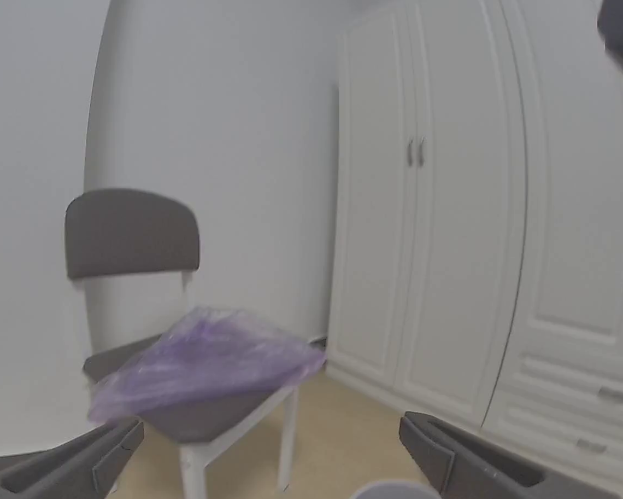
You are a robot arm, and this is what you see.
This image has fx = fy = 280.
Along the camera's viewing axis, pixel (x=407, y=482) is 45.2 centimetres out.
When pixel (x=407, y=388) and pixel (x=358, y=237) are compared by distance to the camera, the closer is pixel (x=407, y=388).
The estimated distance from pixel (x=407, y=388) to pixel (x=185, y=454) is 100.0 centimetres.
